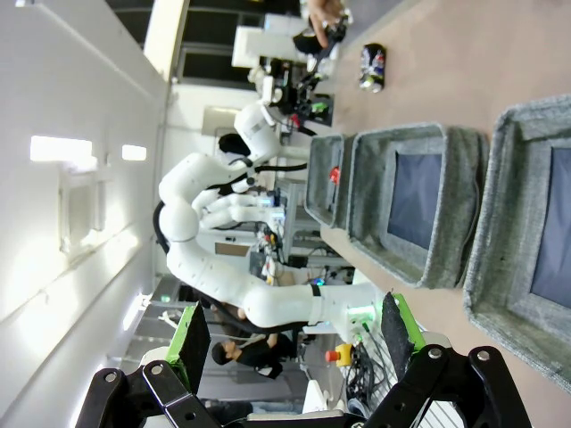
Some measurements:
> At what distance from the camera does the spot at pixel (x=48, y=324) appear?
1.93 m.
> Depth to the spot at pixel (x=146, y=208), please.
4.83 m.
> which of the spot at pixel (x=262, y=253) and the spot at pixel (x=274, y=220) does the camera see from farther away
The spot at pixel (x=262, y=253).
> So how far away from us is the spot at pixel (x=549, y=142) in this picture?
0.25 m.
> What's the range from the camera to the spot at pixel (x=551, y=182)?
0.26 m.
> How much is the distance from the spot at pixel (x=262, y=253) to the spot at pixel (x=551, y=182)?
2.79 m.
